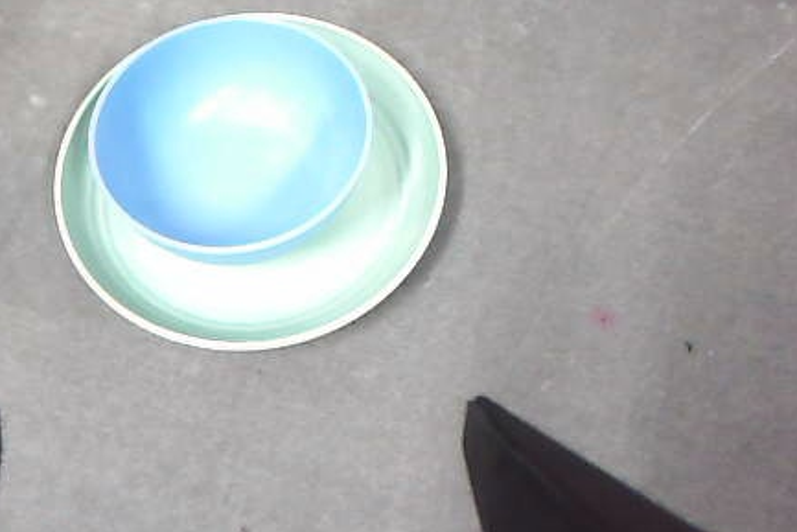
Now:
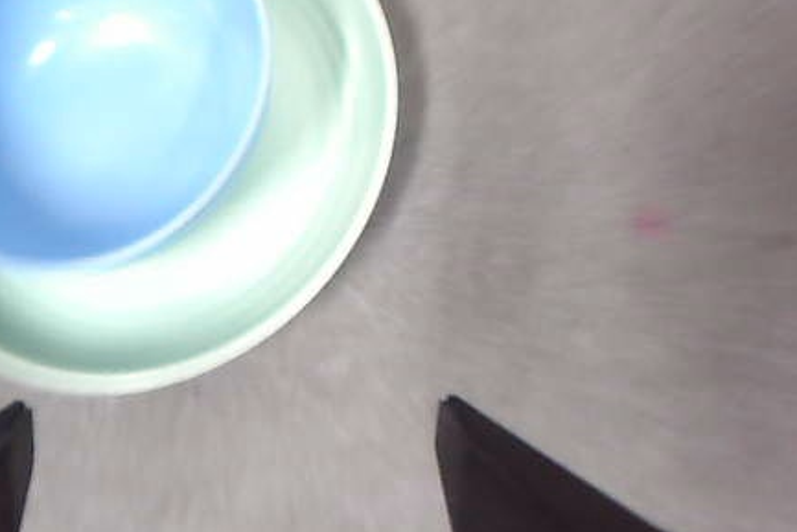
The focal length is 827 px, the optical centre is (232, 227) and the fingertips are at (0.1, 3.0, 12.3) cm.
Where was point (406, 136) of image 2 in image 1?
[442, 228]
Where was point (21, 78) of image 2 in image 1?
[180, 126]
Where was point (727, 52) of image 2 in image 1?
[672, 217]
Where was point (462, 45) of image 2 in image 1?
[491, 175]
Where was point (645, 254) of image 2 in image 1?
[594, 338]
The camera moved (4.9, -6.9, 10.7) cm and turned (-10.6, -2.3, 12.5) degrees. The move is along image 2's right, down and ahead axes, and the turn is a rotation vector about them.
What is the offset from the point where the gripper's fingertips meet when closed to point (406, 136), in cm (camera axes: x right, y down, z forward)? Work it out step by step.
In image 1: (442, 228)
Lens distortion: small
Corrected for the turn = (442, 228) rotated by (10.6, 2.3, -12.5) degrees = (461, 22)
Shift in y = 22 - 136 = -114 px
Pixels from centre = 22 - 227 = -205 px
Depth = (focal length * move down - pixels from centre * move ahead) / shift = (827 * (-6.9) - (-205) * 10.7) / (-114) = (-5706.3 - (-2193.5)) / (-114) = -3512.8 / (-114) = 30.8 cm
Right of the camera = (x - centre x) * depth / focal length = (406 - 232) * 30.8 / 827 = 6.5 cm
Down from the camera = (y - centre y) * depth / focal length = (136 - 227) * 30.8 / 827 = -3.4 cm
Offset = (right, down, depth) - fingertips = (6.5, -3.4, 30.8) - (0.1, 3.0, 12.3) = (6.4, -6.4, 18.5) cm
Between the fingers? no
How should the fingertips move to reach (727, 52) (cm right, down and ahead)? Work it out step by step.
In image 1: (672, 217)
Lens distortion: small
Corrected for the turn = (672, 217) rotated by (10.6, 2.3, -12.5) degrees = (699, -44)
Shift in y = -44 - 52 = -96 px
Pixels from centre = -44 - 227 = -271 px
Depth = (focal length * move down - pixels from centre * move ahead) / shift = (827 * (-6.9) - (-271) * 10.7) / (-96) = (-5706.3 - (-2899.7)) / (-96) = -2806.6 / (-96) = 29.2 cm
Right of the camera = (x - centre x) * depth / focal length = (727 - 232) * 29.2 / 827 = 17.5 cm
Down from the camera = (y - centre y) * depth / focal length = (52 - 227) * 29.2 / 827 = -6.2 cm
Offset = (right, down, depth) - fingertips = (17.5, -6.2, 29.2) - (0.1, 3.0, 12.3) = (17.4, -9.2, 16.9) cm
Between the fingers? no
